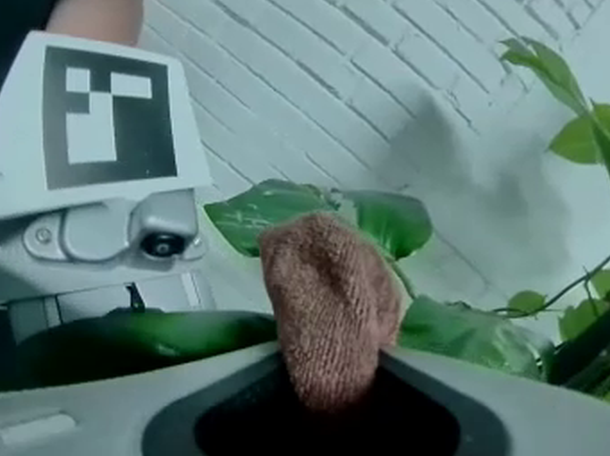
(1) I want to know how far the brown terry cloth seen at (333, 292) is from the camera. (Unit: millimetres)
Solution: 88
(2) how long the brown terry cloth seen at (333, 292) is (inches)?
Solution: 2.7
